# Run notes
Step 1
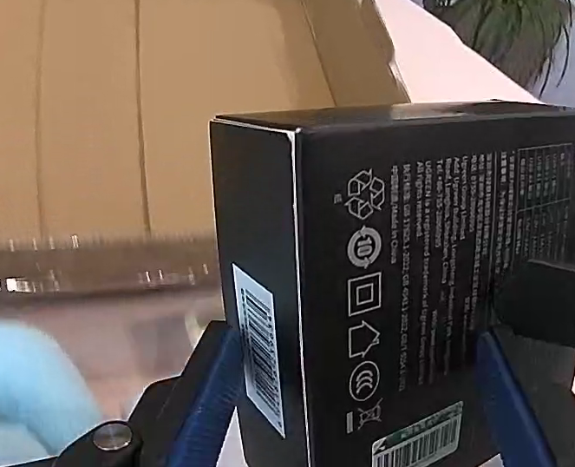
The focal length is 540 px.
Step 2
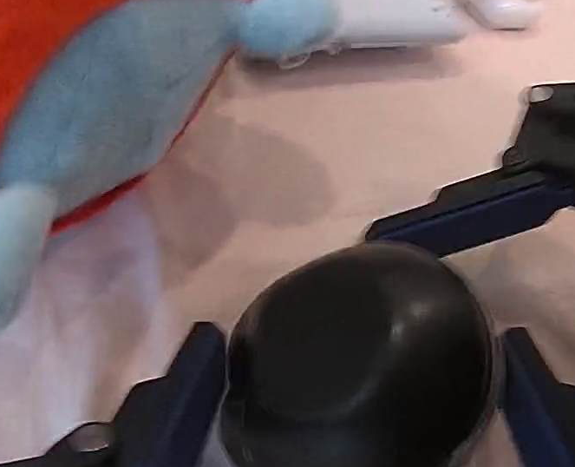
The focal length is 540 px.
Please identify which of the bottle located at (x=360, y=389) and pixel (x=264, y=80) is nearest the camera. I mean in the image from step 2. bottle located at (x=360, y=389)
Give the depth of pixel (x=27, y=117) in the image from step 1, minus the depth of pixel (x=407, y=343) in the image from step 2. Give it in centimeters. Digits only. 24.4
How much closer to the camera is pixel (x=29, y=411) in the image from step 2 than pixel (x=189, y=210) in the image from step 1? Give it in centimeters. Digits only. 24.4
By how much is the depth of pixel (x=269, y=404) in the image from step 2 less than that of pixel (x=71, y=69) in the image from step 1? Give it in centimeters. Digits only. 26.7
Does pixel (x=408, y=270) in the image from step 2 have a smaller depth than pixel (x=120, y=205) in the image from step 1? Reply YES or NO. YES
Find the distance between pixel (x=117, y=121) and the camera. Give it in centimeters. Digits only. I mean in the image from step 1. 37.3
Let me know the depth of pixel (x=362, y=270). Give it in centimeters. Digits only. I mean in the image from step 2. 11.3
